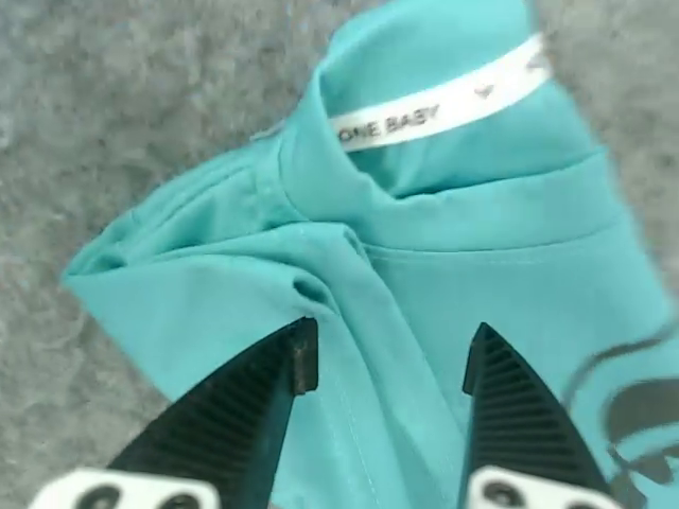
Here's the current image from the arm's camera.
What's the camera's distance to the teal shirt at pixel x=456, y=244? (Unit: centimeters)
Approximately 13 cm.
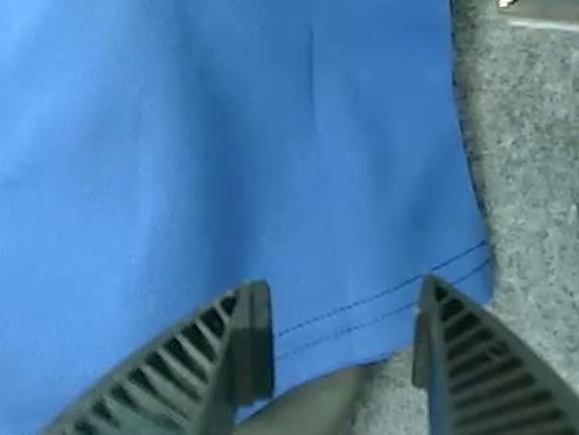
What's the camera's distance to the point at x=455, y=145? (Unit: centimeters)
Approximately 26 cm.
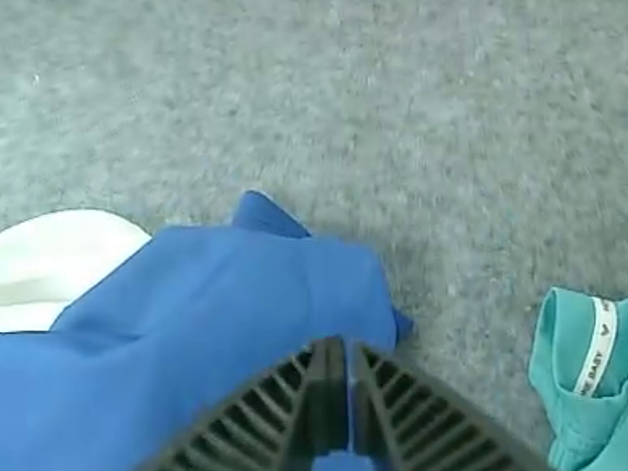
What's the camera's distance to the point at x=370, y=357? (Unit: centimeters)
Approximately 13 cm.
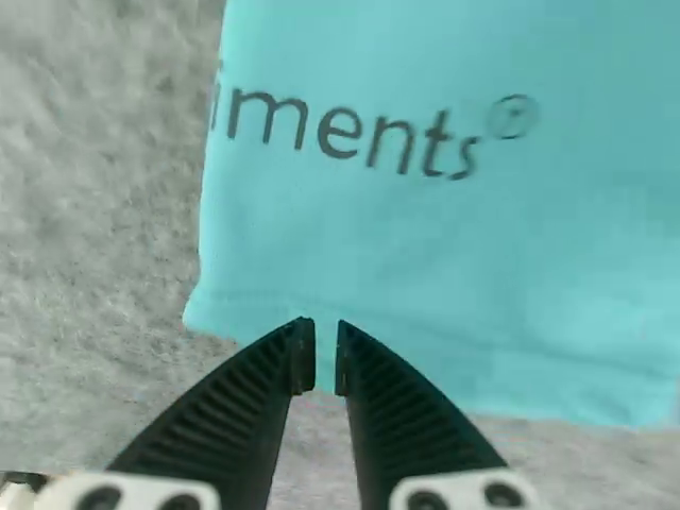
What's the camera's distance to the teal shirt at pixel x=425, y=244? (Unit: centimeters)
Approximately 14 cm.
